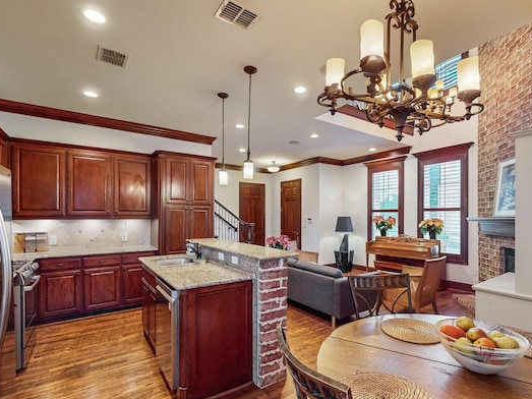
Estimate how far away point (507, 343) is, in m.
1.101
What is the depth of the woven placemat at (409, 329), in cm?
159.1
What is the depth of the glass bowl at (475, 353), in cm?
109.4
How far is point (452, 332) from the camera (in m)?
1.242
